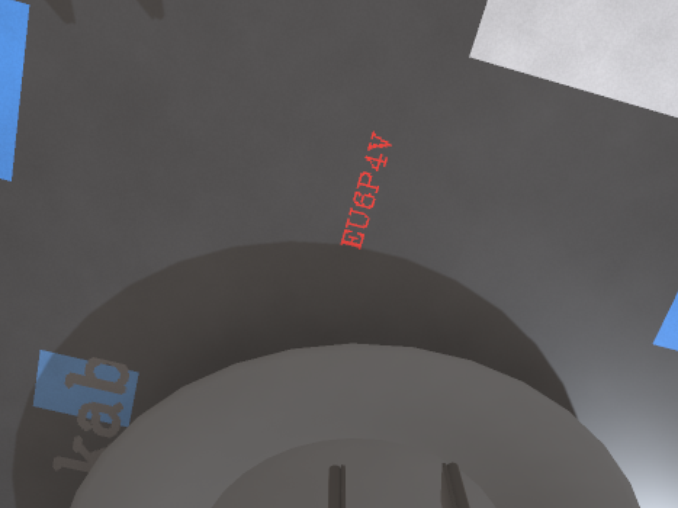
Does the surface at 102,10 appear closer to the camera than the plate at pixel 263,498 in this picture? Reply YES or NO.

YES

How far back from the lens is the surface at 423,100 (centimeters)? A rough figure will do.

That's 18 cm.

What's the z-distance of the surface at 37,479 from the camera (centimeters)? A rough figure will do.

About 23 cm.

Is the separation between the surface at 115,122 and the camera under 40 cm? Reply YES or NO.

YES

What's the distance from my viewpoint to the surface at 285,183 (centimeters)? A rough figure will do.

The camera is 19 cm from the surface at 285,183.

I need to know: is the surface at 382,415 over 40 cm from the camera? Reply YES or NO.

NO

